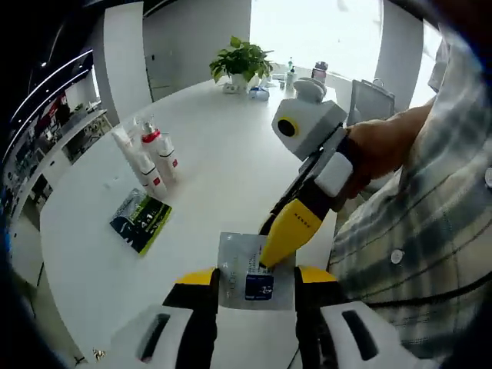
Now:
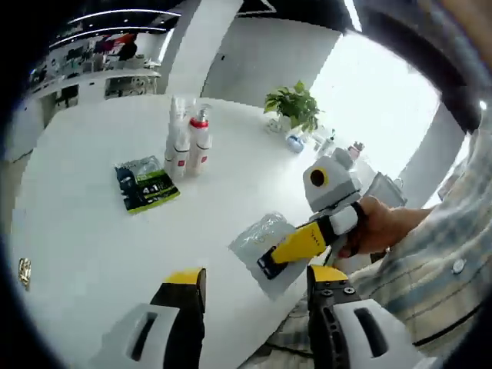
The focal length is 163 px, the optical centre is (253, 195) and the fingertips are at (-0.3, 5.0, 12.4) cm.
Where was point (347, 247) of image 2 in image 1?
[358, 181]
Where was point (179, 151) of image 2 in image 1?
[148, 173]
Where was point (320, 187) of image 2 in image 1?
[294, 137]
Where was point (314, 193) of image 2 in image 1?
[291, 144]
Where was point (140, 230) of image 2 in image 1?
[154, 265]
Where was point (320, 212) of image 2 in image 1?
[307, 161]
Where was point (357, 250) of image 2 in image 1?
[371, 177]
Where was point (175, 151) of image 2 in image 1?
[144, 175]
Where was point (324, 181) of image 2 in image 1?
[294, 130]
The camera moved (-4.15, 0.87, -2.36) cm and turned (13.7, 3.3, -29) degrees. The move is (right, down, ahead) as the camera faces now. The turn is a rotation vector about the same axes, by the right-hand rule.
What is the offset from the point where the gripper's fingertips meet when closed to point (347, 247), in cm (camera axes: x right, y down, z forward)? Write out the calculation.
Match in image 1: (358, 181)
Lens distortion: too large to triangulate
Depth by eye ≈ 18.5 cm
Right of the camera ≈ 12.8 cm
Down from the camera ≈ 7.2 cm
Offset = (right, down, depth) − fingertips = (12.8, 7.2, 18.5) − (-0.3, 5.0, 12.4) = (13.1, 2.2, 6.1) cm
Between the fingers? no
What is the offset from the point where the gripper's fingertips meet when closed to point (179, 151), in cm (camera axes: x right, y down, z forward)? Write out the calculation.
Match in image 1: (148, 173)
Lens distortion: too large to triangulate
Depth by eye ≈ 28.8 cm
Right of the camera ≈ -14.5 cm
Down from the camera ≈ -8.5 cm
Offset = (right, down, depth) − fingertips = (-14.5, -8.5, 28.8) − (-0.3, 5.0, 12.4) = (-14.2, -13.5, 16.4) cm
Between the fingers? no
